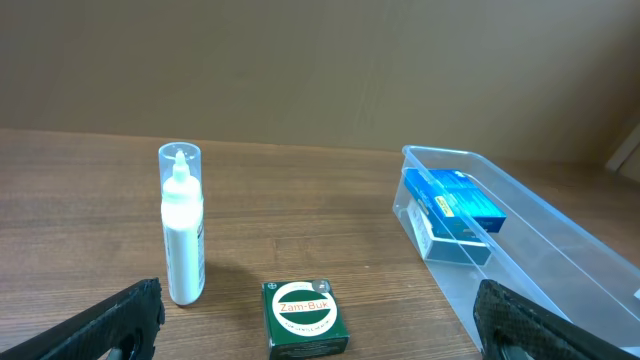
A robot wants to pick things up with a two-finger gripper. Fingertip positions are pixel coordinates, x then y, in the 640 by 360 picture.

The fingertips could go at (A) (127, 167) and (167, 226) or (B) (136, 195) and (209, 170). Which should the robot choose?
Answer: B

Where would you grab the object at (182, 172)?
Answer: [[143, 191], [215, 188]]

